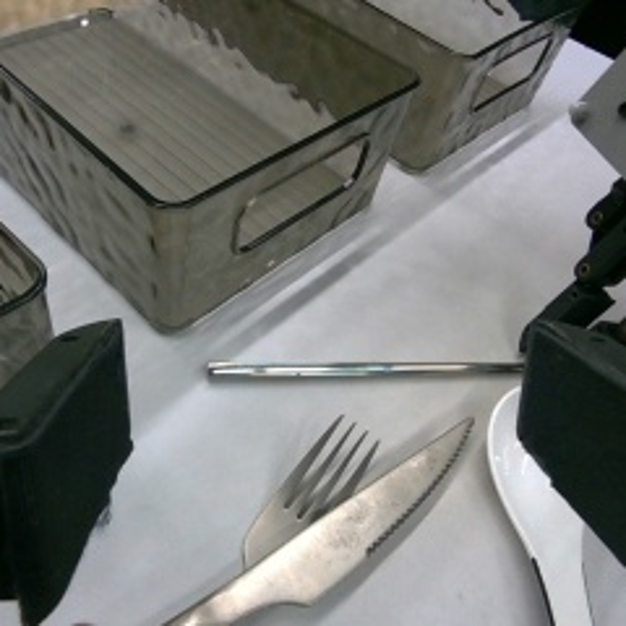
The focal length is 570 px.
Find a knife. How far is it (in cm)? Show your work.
Position in the image: (329, 549)
Opposite edges: (318, 519), (353, 571)
Size in pixels = √((353 - 318)² + (571 - 519)²) = 63 px
Actual size ≈ 2.0 cm
Distance = focal length × actual size / size in pixels = 570 × 2.0 / 63 = 18.1 cm
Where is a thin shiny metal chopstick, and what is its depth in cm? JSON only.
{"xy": [220, 369], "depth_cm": 23.9}
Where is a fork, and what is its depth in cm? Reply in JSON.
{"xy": [301, 502], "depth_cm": 20.8}
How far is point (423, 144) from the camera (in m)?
0.33
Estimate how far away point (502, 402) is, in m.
0.23
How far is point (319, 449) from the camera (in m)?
0.21
